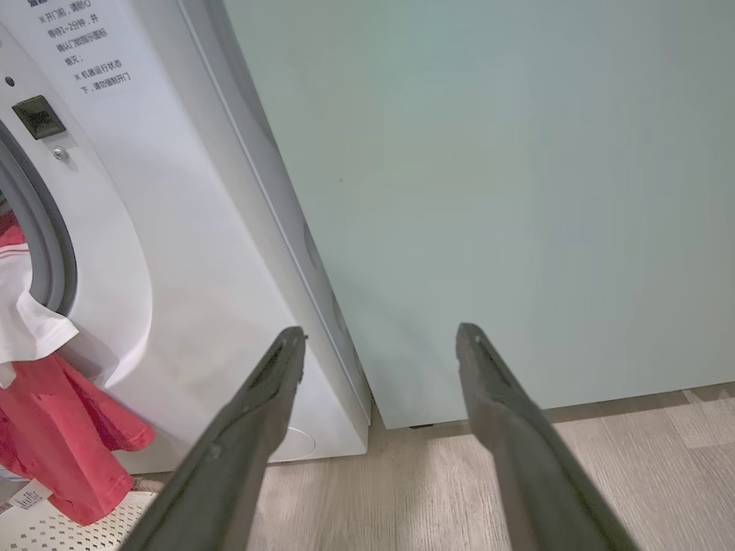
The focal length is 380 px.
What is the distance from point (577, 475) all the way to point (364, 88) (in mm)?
195

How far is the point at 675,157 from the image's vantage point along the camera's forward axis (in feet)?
0.737

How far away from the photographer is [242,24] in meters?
0.179

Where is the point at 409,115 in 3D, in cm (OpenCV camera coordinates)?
(2.4, -8.9, 20.8)

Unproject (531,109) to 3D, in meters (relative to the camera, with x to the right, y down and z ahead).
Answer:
(0.092, -0.093, 0.206)

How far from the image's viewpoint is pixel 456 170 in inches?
9.07

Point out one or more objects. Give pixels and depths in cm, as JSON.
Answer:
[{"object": "big white front-loading washing machine", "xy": [193, 268], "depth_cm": 27.5}, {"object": "flat pale green cabinet", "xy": [538, 190], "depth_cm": 24.0}, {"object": "grey rubber gasket", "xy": [17, 176], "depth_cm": 24.7}]

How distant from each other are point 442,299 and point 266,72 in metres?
0.203

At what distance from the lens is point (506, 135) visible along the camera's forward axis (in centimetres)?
21.6

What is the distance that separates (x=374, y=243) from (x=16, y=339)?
0.303 m

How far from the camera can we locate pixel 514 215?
25.2 cm

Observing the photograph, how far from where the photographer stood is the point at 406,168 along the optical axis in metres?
0.229

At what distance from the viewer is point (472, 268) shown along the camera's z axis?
0.931ft

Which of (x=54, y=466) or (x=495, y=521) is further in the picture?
(x=495, y=521)

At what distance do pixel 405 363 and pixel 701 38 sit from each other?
0.311m

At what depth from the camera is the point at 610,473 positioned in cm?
44.2

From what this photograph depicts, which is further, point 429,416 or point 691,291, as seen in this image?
point 429,416

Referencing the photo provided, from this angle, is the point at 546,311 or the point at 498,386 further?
the point at 546,311
